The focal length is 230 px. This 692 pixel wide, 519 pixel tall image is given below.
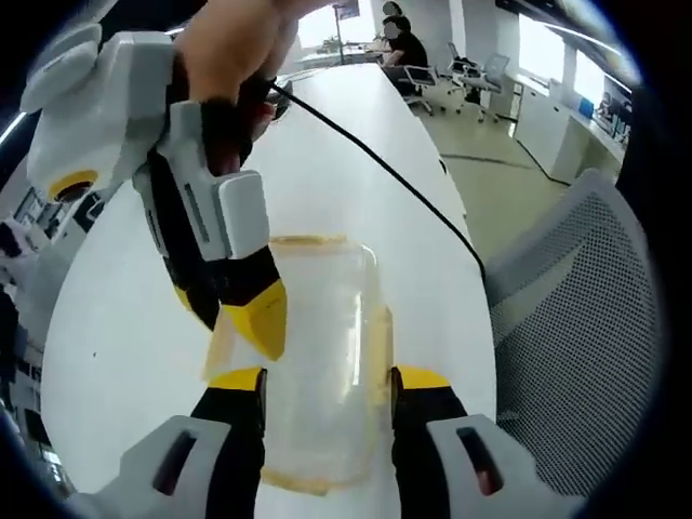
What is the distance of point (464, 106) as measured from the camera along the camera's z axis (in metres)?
2.38

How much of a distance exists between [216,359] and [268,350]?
137 mm

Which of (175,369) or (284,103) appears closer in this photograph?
(175,369)

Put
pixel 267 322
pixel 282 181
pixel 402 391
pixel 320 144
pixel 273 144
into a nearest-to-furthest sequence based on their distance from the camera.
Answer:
pixel 402 391 < pixel 267 322 < pixel 282 181 < pixel 320 144 < pixel 273 144

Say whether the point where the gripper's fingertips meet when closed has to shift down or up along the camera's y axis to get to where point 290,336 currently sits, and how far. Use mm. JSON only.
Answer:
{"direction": "down", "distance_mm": 22}

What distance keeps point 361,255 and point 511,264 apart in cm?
16.9

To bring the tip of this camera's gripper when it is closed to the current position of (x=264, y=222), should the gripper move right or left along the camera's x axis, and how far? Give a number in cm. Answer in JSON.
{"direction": "left", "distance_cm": 2.8}

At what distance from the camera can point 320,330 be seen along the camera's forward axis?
0.21 meters

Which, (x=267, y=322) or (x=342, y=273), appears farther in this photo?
(x=342, y=273)

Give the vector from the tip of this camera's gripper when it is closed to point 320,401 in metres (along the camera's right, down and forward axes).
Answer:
(-0.013, 0.071, 0.048)

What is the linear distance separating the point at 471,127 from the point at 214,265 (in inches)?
117.06

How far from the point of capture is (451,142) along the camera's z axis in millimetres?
1817

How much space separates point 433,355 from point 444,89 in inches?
166.75

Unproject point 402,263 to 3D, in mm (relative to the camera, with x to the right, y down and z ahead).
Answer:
(69, 2, 240)

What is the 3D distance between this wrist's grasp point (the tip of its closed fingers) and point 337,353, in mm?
79

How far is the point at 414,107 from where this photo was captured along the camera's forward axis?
7.626 ft

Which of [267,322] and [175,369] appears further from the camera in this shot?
[175,369]

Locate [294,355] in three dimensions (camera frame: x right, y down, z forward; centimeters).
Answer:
(-4.1, 8.7, 20.0)

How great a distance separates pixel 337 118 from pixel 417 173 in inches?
11.70

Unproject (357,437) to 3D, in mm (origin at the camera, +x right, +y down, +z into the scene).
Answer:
(16, 147, 150)

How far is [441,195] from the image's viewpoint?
0.29 meters

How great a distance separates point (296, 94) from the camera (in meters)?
0.71

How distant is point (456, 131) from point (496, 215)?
1.30 meters

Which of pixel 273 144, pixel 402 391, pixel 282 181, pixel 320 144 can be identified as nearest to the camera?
pixel 402 391

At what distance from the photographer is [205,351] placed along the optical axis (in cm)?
20.7

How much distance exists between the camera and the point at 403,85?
205.2 cm

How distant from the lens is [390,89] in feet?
2.07
